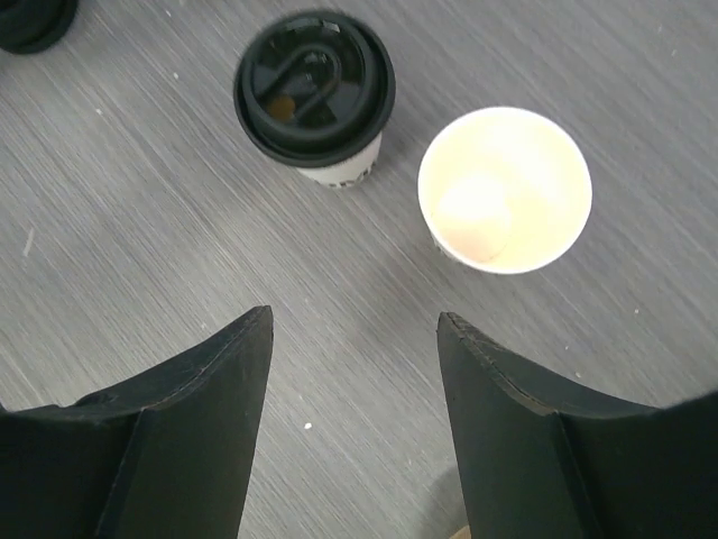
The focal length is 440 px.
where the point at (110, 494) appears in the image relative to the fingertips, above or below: Below.
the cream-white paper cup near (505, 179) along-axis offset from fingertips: 0.163 meters.
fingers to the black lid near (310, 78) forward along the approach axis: 0.143 meters.
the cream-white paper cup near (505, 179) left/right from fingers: 0.103 meters right.
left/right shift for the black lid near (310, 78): 0.025 meters left.
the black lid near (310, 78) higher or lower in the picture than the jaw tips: Higher.
